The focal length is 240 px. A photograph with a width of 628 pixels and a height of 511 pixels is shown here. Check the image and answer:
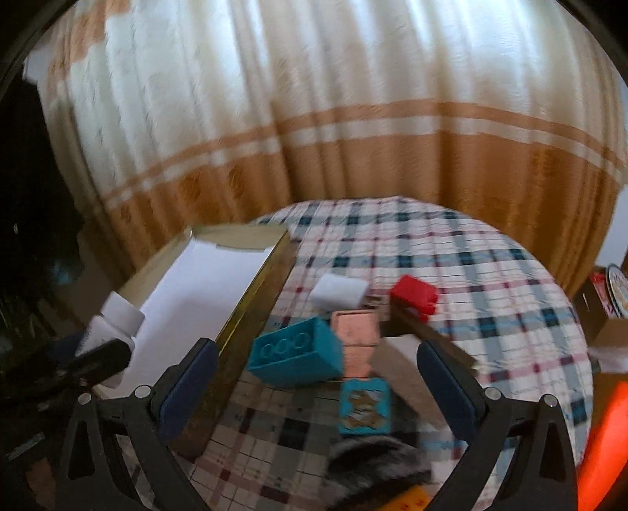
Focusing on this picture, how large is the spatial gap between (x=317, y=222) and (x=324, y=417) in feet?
1.01

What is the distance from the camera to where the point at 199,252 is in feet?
1.19

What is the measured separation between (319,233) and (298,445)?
0.990 feet

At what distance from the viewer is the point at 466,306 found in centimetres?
20.7

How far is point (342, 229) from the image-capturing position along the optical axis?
1.253 ft

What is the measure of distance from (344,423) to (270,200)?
582 millimetres

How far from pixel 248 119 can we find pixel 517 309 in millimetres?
631

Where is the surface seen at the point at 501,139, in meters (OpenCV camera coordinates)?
(0.410, -0.267, 0.367)

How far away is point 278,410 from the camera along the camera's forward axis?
0.541ft

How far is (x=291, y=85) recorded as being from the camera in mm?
395

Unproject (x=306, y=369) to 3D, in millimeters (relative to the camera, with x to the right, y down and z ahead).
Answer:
(-6, 80, 156)

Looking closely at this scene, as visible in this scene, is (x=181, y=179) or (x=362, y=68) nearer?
(x=362, y=68)

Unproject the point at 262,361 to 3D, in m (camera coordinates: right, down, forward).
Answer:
(-0.041, 0.082, 0.173)

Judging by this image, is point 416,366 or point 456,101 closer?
point 416,366

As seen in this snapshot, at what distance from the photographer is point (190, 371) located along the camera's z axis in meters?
0.08

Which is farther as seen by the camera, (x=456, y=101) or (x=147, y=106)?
(x=147, y=106)

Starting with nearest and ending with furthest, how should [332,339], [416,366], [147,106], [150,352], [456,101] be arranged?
[416,366], [332,339], [150,352], [456,101], [147,106]

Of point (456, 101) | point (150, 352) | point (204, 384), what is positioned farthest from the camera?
point (456, 101)

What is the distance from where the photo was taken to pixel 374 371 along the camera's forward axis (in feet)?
0.51

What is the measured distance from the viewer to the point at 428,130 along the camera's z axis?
1.131 feet

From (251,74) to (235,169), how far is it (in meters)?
0.24

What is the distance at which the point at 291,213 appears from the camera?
446 millimetres

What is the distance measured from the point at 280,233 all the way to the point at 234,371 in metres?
0.20
